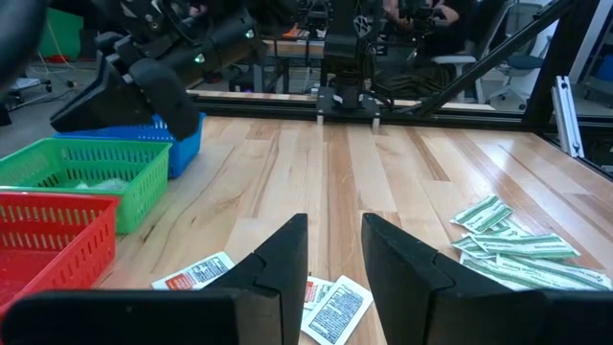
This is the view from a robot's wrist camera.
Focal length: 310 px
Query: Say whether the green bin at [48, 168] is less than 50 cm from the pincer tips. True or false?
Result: true
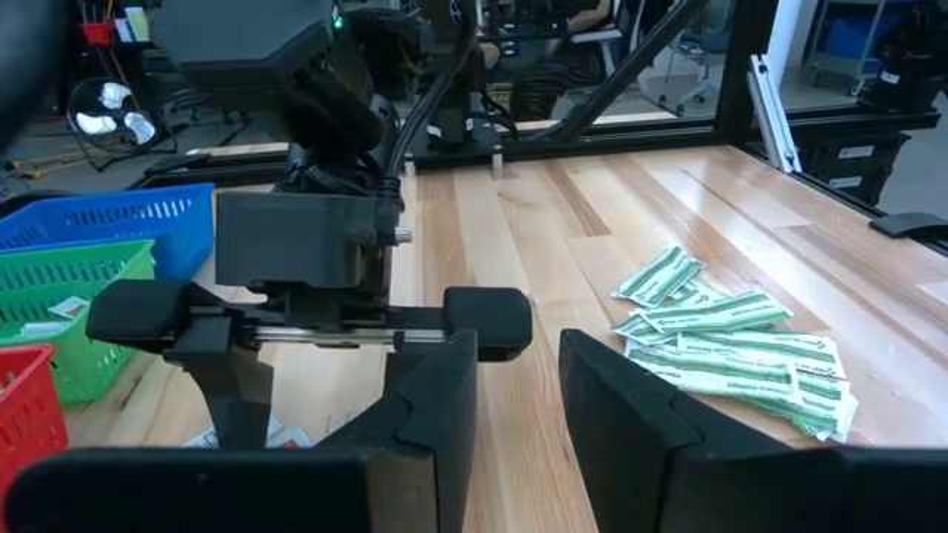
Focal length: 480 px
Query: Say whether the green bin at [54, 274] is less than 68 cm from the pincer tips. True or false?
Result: true
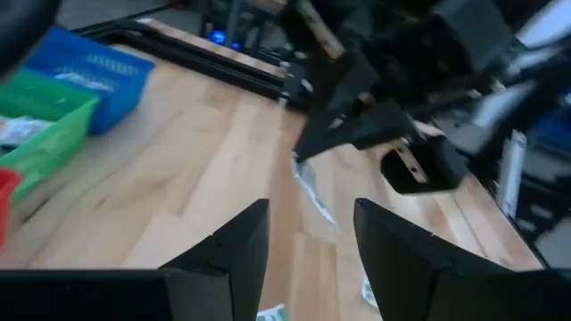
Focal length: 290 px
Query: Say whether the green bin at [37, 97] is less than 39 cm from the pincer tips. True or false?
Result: true
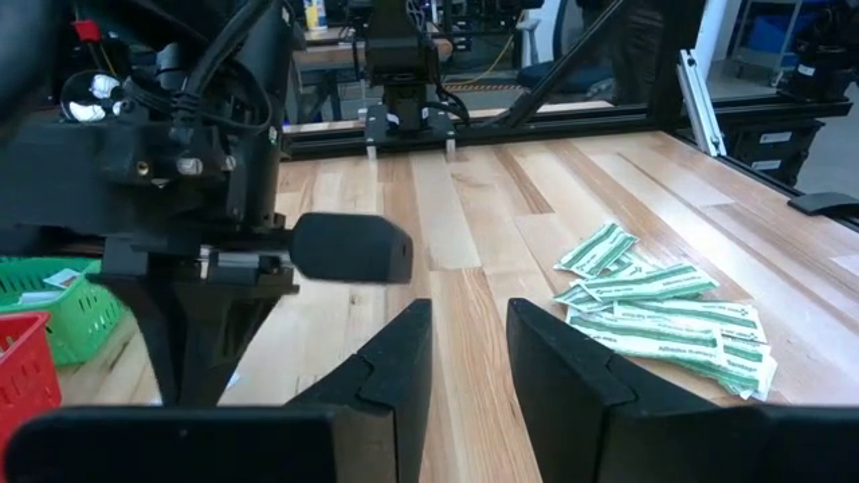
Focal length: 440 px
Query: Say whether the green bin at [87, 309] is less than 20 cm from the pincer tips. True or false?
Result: false
